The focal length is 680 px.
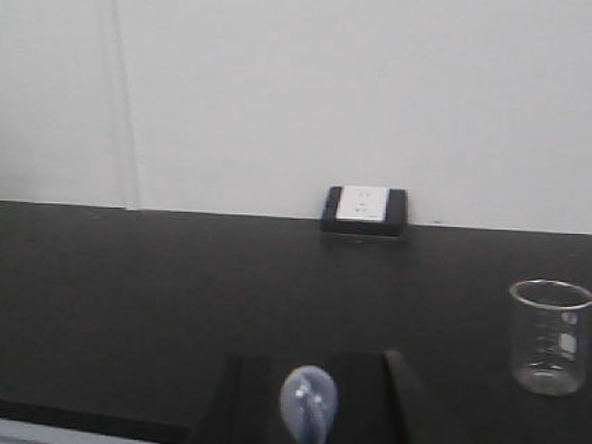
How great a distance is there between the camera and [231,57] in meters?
1.234

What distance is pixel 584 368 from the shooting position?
2.104 feet

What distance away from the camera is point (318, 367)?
0.350ft

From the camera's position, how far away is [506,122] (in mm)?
1131

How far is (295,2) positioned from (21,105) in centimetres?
60.7

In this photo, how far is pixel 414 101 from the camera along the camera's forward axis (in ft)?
3.818

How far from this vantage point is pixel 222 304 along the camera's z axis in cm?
88.3

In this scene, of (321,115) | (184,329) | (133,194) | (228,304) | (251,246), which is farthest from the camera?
(133,194)

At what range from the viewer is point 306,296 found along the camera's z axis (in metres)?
0.900

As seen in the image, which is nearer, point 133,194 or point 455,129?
point 455,129

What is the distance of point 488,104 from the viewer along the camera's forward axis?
1.131 m

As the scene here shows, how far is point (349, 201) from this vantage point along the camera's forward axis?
3.938 feet

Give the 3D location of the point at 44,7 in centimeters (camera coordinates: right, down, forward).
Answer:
(-47.8, -40.9, 131.6)

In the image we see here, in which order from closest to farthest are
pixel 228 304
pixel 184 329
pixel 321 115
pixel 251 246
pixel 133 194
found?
pixel 184 329 → pixel 228 304 → pixel 251 246 → pixel 321 115 → pixel 133 194

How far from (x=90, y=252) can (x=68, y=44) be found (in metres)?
0.454

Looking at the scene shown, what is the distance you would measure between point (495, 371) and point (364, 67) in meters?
0.642

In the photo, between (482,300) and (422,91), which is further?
(422,91)

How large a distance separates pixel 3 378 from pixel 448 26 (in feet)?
2.745

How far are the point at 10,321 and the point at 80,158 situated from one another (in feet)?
1.948

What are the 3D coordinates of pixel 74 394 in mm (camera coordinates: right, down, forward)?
(-218, 171, 679)

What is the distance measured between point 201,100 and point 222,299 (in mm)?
501

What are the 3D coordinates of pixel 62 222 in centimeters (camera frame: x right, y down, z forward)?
(-43.6, 0.0, 128.7)

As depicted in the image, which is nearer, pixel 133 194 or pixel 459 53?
pixel 459 53
